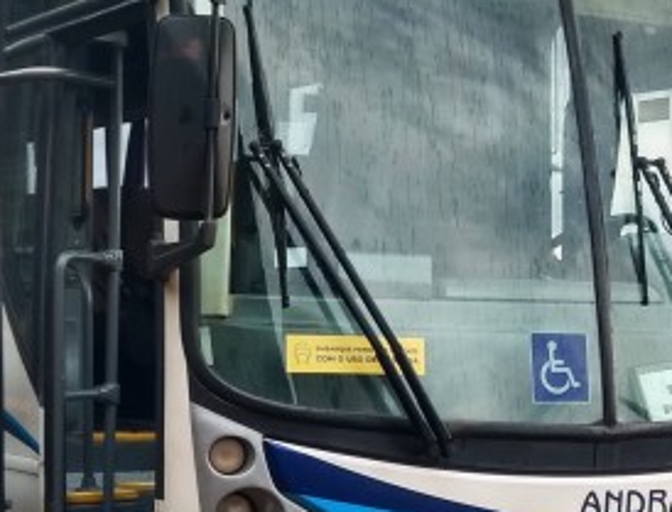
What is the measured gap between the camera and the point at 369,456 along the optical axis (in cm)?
533

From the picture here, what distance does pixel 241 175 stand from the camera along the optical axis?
547 cm

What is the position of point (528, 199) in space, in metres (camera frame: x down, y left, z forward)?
(-0.18, -0.61, 5.87)

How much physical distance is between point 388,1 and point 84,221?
130 centimetres

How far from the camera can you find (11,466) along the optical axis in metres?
6.24

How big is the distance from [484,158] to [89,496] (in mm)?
1749

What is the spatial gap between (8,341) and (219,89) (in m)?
1.66

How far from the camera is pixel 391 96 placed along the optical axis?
5.77 meters

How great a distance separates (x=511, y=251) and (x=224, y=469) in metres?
1.20

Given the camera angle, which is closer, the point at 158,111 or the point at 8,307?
the point at 158,111

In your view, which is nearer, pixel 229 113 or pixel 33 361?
pixel 229 113

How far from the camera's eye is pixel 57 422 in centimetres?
601

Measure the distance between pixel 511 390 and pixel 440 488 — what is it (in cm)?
44

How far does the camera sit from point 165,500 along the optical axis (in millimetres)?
5367

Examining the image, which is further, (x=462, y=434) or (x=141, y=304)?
(x=141, y=304)

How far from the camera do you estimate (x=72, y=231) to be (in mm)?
6227

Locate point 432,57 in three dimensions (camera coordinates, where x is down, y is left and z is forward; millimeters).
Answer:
(-633, -306, 5864)

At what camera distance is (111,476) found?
607cm

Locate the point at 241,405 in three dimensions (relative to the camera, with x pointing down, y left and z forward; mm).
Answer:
(440, 277, 5303)

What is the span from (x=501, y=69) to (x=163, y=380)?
1522 millimetres

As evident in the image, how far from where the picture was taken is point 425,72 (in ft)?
19.2
